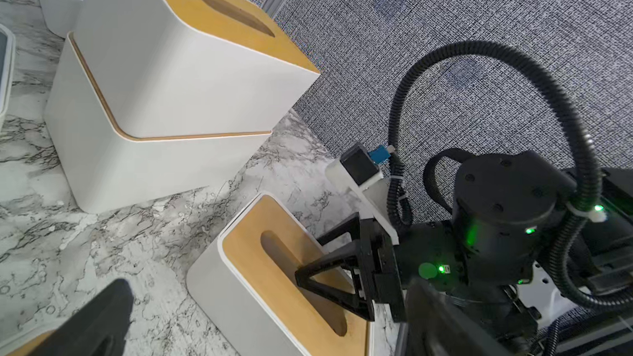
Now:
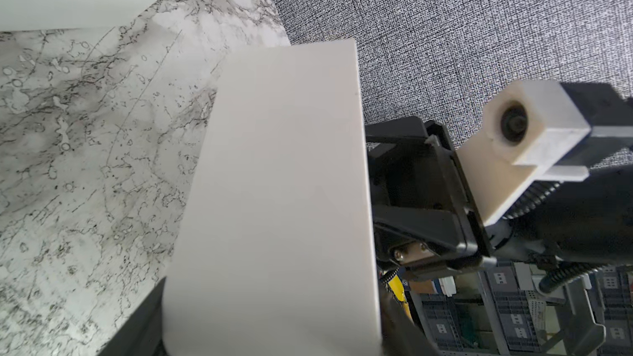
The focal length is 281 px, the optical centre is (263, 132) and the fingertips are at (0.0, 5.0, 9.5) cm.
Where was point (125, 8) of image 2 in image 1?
[229, 170]
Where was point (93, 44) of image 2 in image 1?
[216, 193]
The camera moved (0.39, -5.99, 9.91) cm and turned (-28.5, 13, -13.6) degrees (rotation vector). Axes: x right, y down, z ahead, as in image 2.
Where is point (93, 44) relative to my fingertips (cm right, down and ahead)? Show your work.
In image 1: (216, 193)
Lens distortion: small
Without the rotation = (216, 193) rotated by (28.5, -13, 13.6) degrees = (147, 27)
Parallax in x = 147 − 93 = 54 px
Pixels from centre = 147 − 263 = -116 px
Depth = (focal length × move right − pixels from centre × move ahead) / parallax = (281 × 0.39 − (-116) × 9.91) / 54 = (109.59 − (-1149.56)) / 54 = 1259.15 / 54 = 23.3 cm
Right of the camera ≈ -14.2 cm
Down from the camera ≈ -6.9 cm
Offset = (right, down, depth) − fingertips = (-14.2, -6.9, 23.3) − (0.0, 5.0, 9.5) = (-14.2, -11.9, 13.8) cm
If I closed now, would that point be between the fingertips? no
